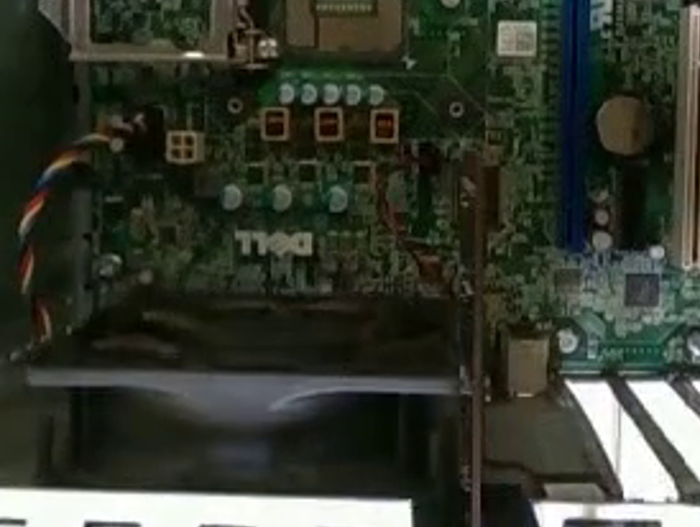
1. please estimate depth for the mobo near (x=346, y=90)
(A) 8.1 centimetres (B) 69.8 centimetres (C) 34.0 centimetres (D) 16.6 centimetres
(C)
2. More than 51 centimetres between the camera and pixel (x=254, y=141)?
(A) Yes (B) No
(B)
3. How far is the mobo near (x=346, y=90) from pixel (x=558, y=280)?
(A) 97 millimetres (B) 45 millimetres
(A)
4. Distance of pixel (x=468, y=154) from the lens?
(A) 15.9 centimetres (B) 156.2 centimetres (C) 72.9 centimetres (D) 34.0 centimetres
(D)
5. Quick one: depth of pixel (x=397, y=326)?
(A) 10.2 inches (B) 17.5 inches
(A)
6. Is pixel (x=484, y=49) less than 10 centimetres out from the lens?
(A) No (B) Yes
(A)
